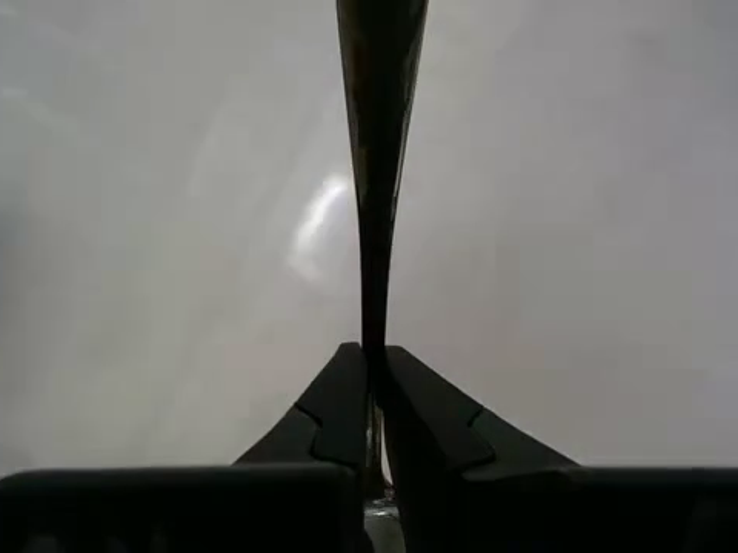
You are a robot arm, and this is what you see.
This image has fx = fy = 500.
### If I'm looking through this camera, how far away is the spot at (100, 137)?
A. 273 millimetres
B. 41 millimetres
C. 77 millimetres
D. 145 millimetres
A

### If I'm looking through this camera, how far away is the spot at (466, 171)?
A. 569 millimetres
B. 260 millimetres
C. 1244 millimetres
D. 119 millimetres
B

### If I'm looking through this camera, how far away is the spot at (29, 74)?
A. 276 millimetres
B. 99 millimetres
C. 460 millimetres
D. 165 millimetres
A

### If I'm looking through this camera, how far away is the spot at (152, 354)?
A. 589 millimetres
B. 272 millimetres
B

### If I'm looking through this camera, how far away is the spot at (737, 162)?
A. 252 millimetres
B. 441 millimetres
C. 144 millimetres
A

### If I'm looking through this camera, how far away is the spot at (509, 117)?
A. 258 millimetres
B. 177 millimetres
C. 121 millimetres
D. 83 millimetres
A

